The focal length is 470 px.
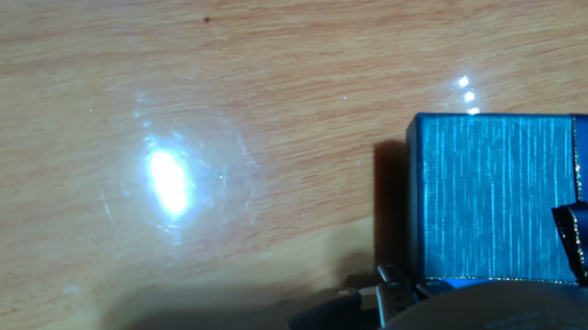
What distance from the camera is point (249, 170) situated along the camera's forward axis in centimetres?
24.2

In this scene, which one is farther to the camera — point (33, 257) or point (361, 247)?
point (361, 247)

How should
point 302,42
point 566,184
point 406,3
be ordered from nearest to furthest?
point 566,184 < point 302,42 < point 406,3

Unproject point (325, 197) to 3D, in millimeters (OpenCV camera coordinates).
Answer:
(17, 17, 250)

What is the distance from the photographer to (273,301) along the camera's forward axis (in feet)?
0.774

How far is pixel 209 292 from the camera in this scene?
22.9 cm

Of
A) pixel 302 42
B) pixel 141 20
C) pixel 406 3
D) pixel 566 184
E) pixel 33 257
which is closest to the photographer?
pixel 566 184

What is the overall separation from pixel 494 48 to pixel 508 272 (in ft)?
0.557

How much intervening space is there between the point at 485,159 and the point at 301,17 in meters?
0.133

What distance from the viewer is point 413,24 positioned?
27.8cm

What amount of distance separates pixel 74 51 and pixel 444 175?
0.178m

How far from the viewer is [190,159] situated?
9.25 inches

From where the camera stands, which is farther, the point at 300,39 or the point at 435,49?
the point at 435,49

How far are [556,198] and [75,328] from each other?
8.18 inches

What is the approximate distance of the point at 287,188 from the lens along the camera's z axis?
0.245 m

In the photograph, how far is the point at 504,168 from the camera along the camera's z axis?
17.8 cm

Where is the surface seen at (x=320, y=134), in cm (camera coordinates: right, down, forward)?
(1.4, -1.6, 25.4)

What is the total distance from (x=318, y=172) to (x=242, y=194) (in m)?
0.042

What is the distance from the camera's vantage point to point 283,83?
0.829 ft

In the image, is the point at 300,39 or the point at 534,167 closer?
the point at 534,167

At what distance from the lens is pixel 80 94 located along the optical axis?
226 millimetres

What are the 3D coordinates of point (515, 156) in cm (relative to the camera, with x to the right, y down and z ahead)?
(8.5, -0.3, 17.8)

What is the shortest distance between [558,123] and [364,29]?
12.6 centimetres
